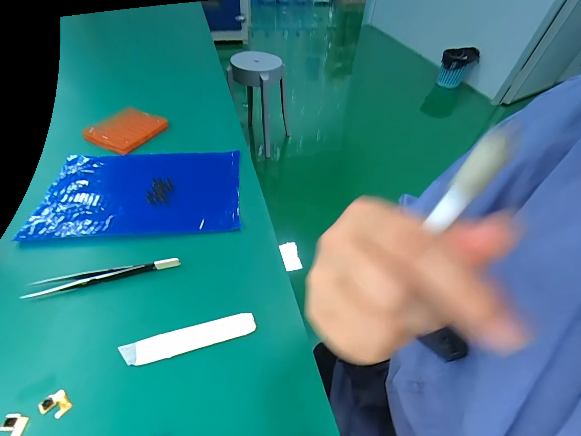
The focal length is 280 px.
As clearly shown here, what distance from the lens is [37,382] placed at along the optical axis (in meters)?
0.20

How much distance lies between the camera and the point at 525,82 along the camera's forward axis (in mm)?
1957

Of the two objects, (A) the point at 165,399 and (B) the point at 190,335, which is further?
(B) the point at 190,335

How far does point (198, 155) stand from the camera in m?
0.39

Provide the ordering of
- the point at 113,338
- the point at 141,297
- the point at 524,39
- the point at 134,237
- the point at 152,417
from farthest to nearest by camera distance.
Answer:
1. the point at 524,39
2. the point at 134,237
3. the point at 141,297
4. the point at 113,338
5. the point at 152,417

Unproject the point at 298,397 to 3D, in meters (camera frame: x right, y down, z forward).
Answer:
(0.006, 0.132, 0.203)

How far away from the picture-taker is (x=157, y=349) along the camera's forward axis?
21.8 centimetres

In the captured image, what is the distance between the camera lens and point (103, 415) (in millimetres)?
191

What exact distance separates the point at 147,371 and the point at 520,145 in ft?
1.01

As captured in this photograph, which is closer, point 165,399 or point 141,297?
point 165,399

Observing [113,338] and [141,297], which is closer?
[113,338]

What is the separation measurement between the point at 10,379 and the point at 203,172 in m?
0.26

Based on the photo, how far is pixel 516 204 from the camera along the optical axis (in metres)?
0.18

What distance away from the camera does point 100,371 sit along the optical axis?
0.21 meters

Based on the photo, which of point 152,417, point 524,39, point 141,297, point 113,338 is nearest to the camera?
point 152,417

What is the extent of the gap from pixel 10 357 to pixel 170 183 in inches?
8.41

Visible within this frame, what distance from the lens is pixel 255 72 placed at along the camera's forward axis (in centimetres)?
129.7

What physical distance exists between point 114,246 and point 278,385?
20.8 cm

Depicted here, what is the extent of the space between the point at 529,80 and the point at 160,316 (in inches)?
107.91

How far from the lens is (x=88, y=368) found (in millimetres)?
207

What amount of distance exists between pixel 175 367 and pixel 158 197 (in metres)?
0.20

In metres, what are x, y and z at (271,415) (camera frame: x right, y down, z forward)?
(-0.014, 0.140, 0.196)

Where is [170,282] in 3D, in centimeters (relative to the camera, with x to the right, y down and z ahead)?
(-11.3, 6.0, 25.9)
